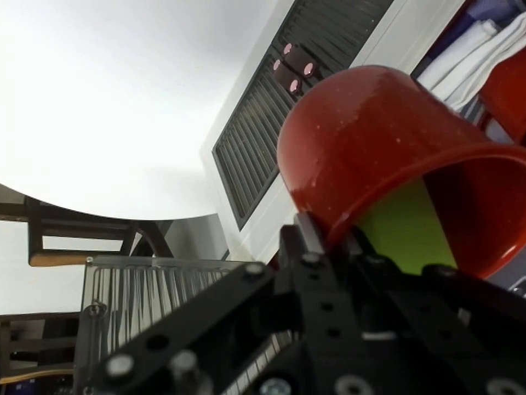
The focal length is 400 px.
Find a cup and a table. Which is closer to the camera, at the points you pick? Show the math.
Cup: pixel (374, 131), depth ≈ 14.9 cm
Table: pixel (72, 103), depth ≈ 65.5 cm
Comparison: 14.9 < 65.5
Closer to the camera: cup
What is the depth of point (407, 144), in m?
0.14
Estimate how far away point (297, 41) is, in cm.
57.5
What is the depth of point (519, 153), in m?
0.14
